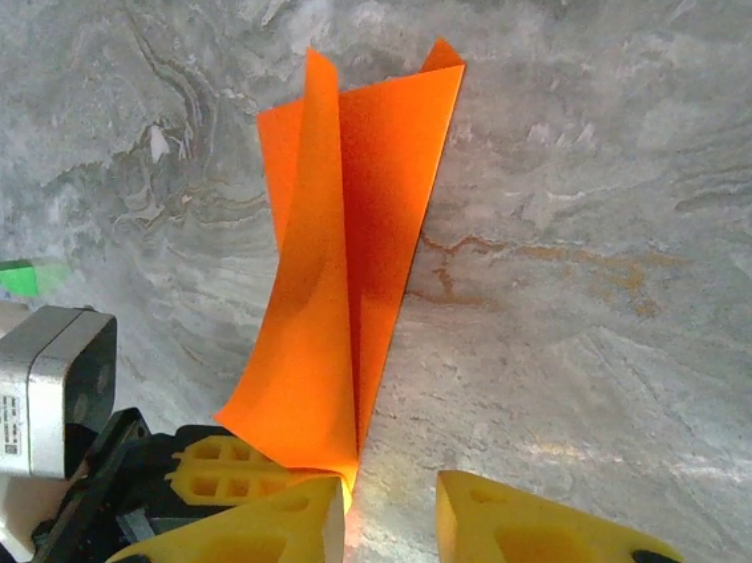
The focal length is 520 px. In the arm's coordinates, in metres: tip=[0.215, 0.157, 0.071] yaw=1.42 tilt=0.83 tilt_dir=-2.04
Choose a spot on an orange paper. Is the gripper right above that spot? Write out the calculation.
Orange paper: at (351, 156)
Spot straight below the gripper: (554, 403)
Error right in the picture ≈ -0.065 m
Error up in the picture ≈ 0.065 m
Picture right, in the arm's axes = (cos(yaw), sin(yaw)) = (cos(1.42), sin(1.42)) = (0.150, 0.989)
Picture up, in the arm's axes = (-sin(yaw), cos(yaw)) = (-0.989, 0.150)
Move = error right · picture right + error up · picture up = -0.065 · (0.150, 0.989) + 0.065 · (-0.989, 0.150) = (-0.074, -0.055) m
New position = tip + move = (0.215, 0.157) + (-0.074, -0.055) = (0.141, 0.102) m
Distance to move = √((-0.074)² + (-0.055)²) = 0.092 m
Lined up (within 0.02 m)? 0.092 ≥ 0.02, so no
